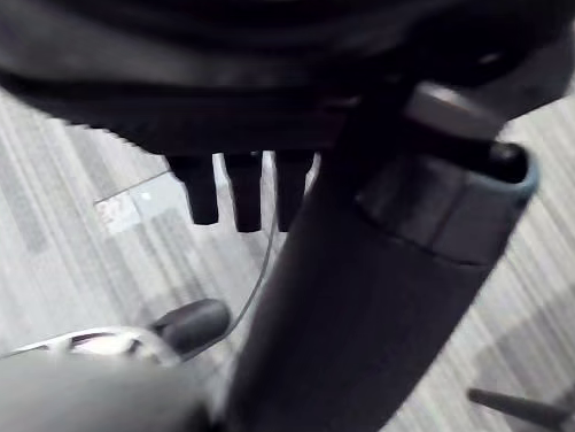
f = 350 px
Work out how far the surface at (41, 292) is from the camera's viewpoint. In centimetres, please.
57.9 centimetres
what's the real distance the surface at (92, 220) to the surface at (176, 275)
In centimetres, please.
17.0 centimetres
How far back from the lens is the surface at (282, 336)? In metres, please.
0.063 metres
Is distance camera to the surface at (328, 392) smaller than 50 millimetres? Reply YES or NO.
NO
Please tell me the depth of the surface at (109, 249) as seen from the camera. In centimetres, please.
60.3 centimetres
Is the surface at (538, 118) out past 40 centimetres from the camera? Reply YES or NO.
YES
